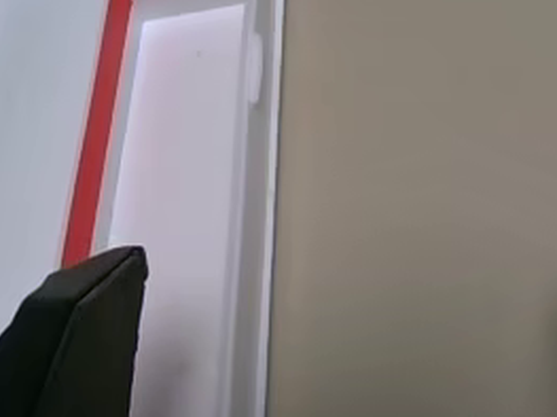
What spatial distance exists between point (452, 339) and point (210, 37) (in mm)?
99

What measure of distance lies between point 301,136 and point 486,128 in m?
0.039

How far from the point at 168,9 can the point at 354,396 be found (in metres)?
0.114

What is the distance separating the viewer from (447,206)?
0.165 metres

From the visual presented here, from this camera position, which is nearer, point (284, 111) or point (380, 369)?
point (380, 369)

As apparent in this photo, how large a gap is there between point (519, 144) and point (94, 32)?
0.111 m

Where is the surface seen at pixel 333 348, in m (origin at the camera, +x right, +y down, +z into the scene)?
(0.010, 0.026, 0.154)

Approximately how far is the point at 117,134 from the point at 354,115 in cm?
5.5

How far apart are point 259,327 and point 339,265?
2.1 centimetres

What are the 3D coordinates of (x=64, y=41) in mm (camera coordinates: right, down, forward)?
(-54, -42, 217)

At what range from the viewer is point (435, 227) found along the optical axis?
0.163 metres

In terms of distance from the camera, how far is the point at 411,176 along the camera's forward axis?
17.1cm

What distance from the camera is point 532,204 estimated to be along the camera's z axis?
0.527 ft

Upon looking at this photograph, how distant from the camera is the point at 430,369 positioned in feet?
0.485

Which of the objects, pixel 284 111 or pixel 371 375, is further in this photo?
pixel 284 111

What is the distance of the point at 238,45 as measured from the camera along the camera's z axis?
7.96 inches

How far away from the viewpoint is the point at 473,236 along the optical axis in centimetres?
16.0

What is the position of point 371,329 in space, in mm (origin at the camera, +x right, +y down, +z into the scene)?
(18, 23, 155)

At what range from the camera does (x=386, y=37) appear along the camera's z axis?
19.2 cm

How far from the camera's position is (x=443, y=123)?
0.176 meters
